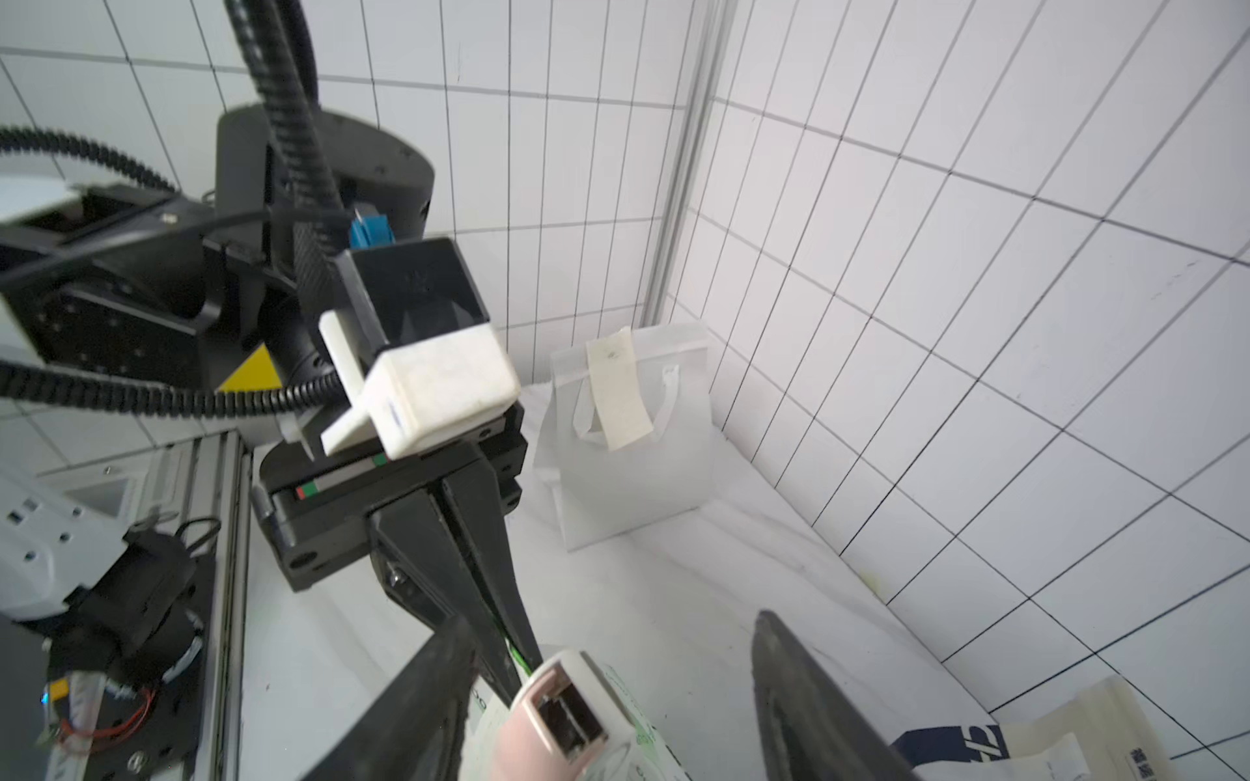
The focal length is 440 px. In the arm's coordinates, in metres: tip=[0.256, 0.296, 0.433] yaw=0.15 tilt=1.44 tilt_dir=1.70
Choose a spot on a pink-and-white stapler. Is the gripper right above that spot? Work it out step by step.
Pink-and-white stapler: at (562, 724)
Going straight down, the gripper lands at: (581, 731)
Gap right in the picture ≈ -0.006 m
Gap up in the picture ≈ 0.002 m
Picture right, in the arm's axes = (cos(yaw), sin(yaw)) = (cos(0.15), sin(0.15)) = (0.989, 0.149)
Picture up, in the arm's axes = (-sin(yaw), cos(yaw)) = (-0.149, 0.989)
Move = gap right · picture right + gap up · picture up = -0.006 · (0.989, 0.149) + 0.002 · (-0.149, 0.989) = (-0.006, 0.001) m
Target = tip + move = (0.256, 0.296) + (-0.006, 0.001) = (0.250, 0.297) m
Length of the move = √((-0.006)² + 0.001²) = 0.006 m
Lined up (within 0.02 m)? 0.006 < 0.02, so yes
